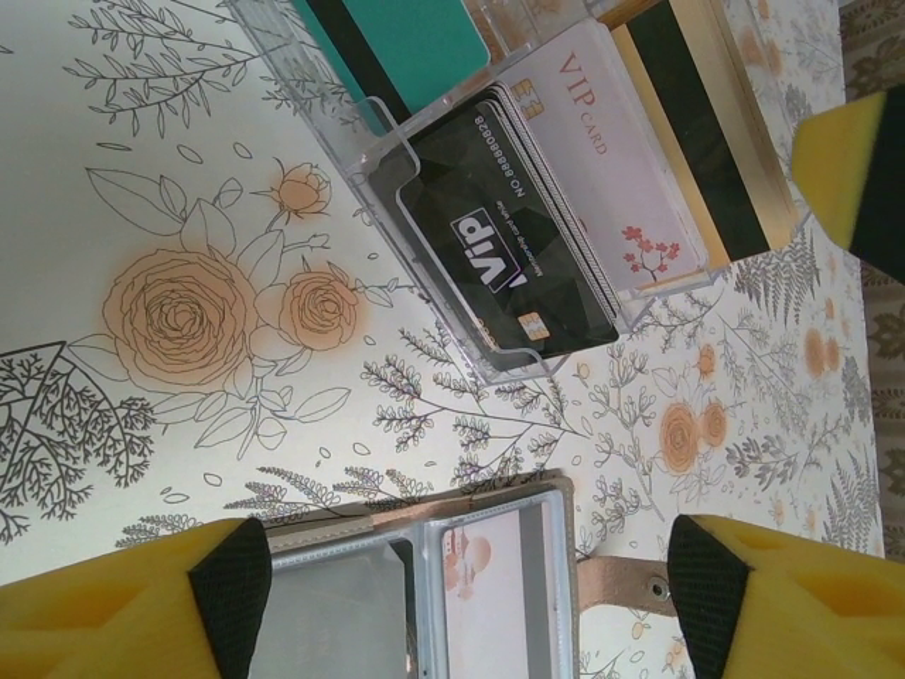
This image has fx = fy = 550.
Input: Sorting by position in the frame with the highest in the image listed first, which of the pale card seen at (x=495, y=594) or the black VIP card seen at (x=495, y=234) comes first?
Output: the black VIP card
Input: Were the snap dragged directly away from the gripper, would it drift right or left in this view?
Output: right
